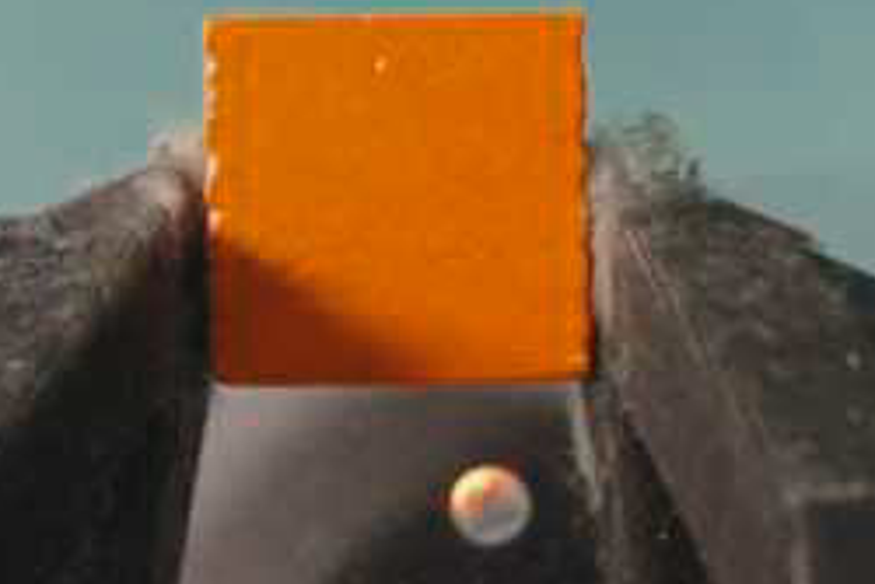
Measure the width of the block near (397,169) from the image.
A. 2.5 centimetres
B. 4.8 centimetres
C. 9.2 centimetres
A
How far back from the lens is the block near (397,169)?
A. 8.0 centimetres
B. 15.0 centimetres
B
